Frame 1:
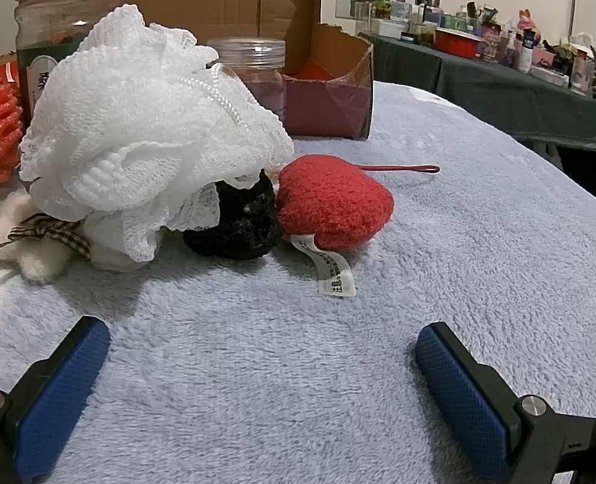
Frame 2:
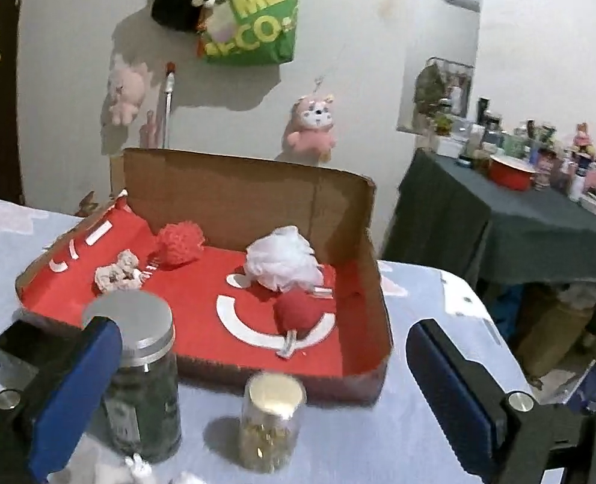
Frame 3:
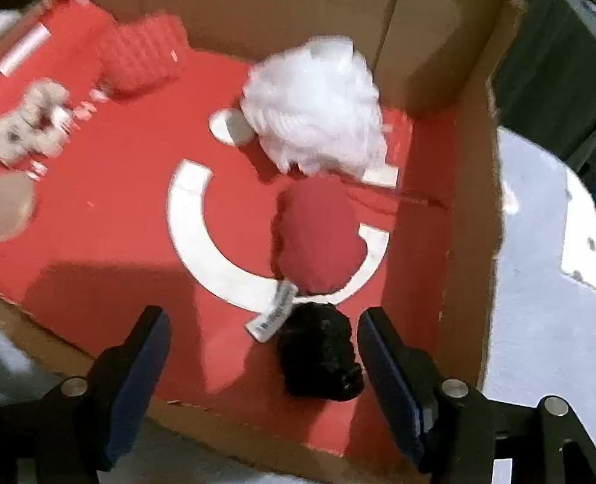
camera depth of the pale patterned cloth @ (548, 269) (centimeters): 24
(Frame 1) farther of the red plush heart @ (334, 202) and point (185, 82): red plush heart @ (334, 202)
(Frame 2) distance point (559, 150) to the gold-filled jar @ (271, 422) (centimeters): 152
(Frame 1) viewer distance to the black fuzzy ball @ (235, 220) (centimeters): 13
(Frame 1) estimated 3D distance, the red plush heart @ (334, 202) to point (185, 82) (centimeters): 6
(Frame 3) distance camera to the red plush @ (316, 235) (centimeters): 19
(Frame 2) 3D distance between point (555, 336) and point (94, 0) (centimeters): 231
